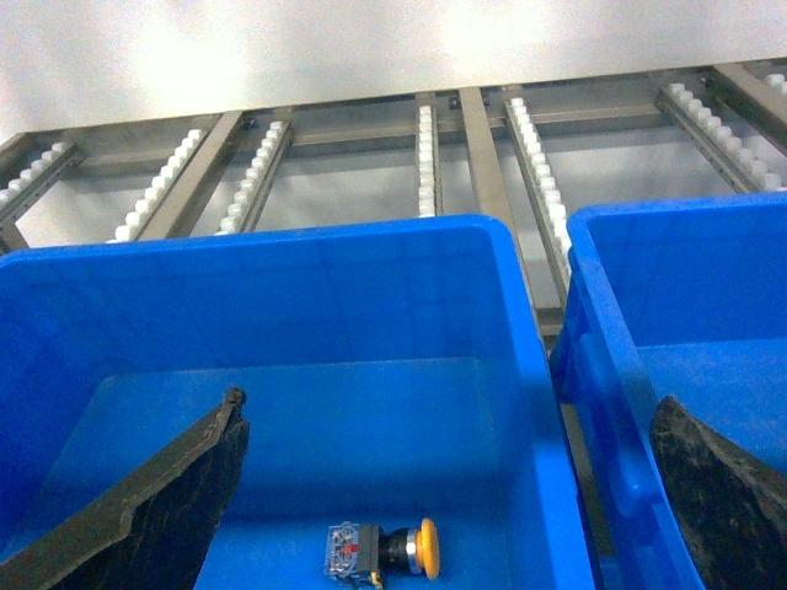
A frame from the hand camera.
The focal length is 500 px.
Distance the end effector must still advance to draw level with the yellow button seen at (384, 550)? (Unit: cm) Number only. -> 13.9
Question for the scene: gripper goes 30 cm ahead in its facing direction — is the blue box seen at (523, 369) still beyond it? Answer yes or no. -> No.
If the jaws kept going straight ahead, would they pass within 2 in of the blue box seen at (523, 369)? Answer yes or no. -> No.
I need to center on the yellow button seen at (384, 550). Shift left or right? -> left
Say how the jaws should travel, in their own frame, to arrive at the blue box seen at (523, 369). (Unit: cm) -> 5.8 right, 10.4 down and 15.5 forward
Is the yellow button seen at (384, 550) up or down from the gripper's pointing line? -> down
